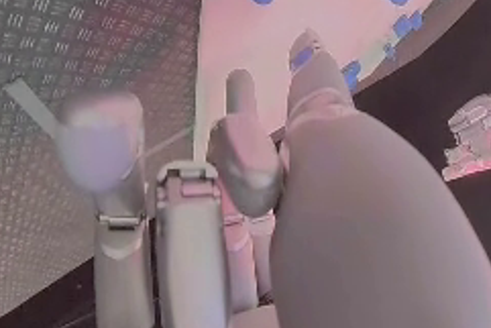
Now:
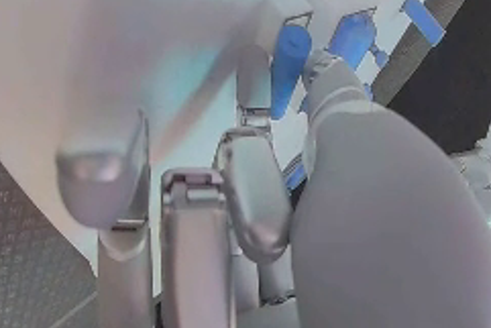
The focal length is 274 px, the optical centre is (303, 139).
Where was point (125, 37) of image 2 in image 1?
out of view
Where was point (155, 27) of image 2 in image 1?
out of view
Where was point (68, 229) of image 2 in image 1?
[204, 28]
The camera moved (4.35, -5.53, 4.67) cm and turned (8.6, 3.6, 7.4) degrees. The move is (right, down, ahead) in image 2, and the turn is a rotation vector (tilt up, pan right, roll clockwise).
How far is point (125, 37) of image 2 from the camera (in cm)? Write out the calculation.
Same point in image 1: out of view, so can't triangulate
Depth ≈ 7.1 cm
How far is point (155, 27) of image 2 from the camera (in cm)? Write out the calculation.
Same point in image 1: out of view, so can't triangulate
Depth ≈ 7.8 cm
